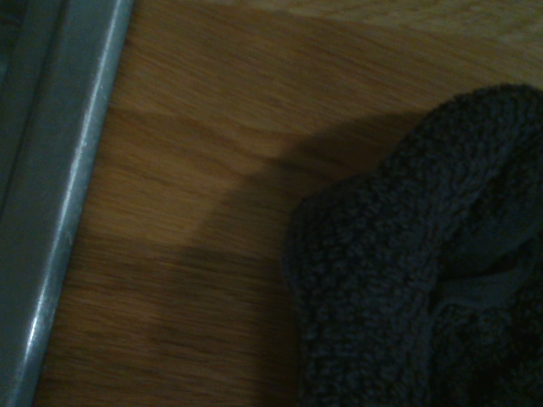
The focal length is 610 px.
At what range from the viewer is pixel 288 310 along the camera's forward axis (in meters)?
0.214

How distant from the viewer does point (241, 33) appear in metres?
0.231

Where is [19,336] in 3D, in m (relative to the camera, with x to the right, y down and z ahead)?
(-0.082, 0.043, 0.203)

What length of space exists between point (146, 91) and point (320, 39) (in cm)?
6.8

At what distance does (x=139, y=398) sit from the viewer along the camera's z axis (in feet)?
0.693

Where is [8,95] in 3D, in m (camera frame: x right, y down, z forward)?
(-0.092, -0.038, 0.217)

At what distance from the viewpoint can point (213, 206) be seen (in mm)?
220

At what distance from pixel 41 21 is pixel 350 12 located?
113mm

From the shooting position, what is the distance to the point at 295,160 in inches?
8.75

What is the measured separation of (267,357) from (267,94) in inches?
3.75

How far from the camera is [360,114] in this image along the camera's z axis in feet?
0.735

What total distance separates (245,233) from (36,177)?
7.4 centimetres

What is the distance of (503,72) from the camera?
22.5cm

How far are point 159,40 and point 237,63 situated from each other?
0.031 meters

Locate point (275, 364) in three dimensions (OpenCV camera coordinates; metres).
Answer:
(0.001, 0.056, 0.212)

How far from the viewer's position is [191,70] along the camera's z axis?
0.230 m

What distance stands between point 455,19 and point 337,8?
0.145 ft

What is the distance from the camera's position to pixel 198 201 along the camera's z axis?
0.221 m
